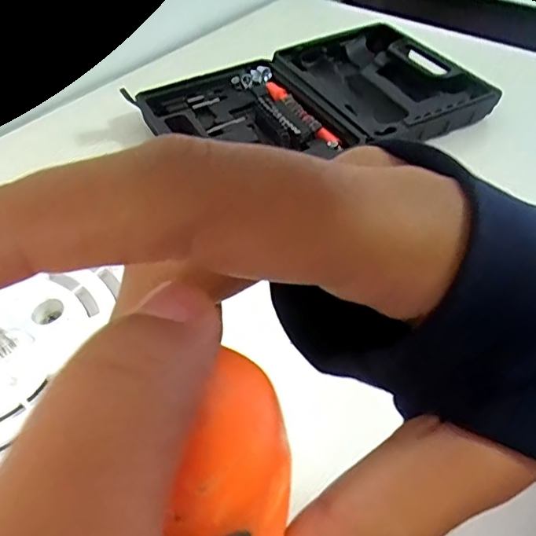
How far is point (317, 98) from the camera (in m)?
0.526
